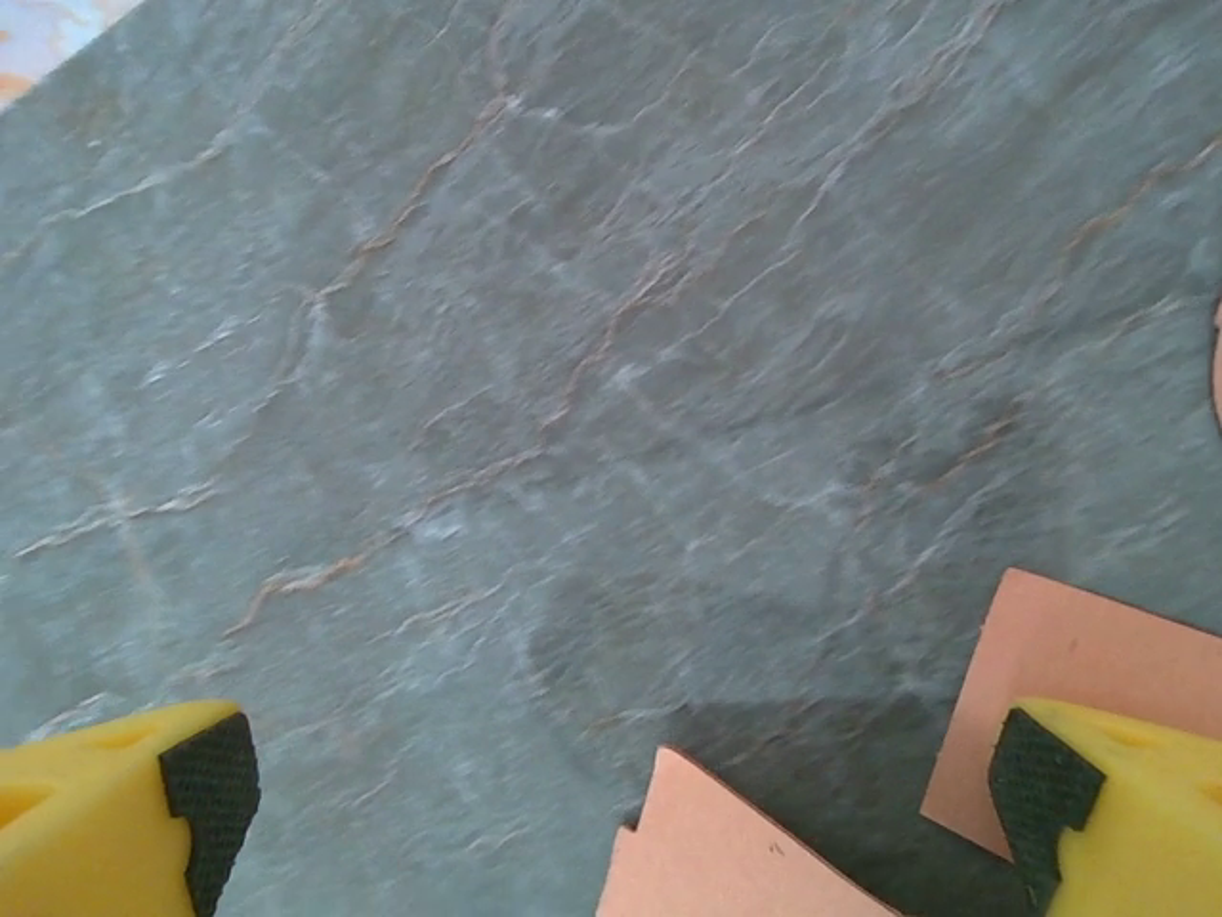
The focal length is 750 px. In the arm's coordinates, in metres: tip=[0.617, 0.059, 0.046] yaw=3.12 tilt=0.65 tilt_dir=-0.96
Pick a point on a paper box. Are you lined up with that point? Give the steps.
Paper box: at (736, 864)
Going straight down, the gripper lands at: (678, 692)
Error right in the picture ~ 0.009 m
Error up in the picture ~ -0.023 m
Picture right, in the arm's axes = (cos(yaw), sin(yaw)) = (cos(3.12), sin(3.12)) = (-1.000, 0.022)
Picture up, in the arm's axes = (-sin(yaw), cos(yaw)) = (-0.022, -1.000)
Move = error right * picture right + error up * picture up = 0.009 * (-1.000, 0.022) + (-0.023) * (-0.022, -1.000) = (-0.008, 0.023) m
Target = tip + move = (0.617, 0.059) + (-0.008, 0.023) = (0.609, 0.082) m
Length of the move = sqrt((-0.008)**2 + 0.023**2) = 0.024 m
Lined up (within 0.02 m)? 0.024 >= 0.02, so no
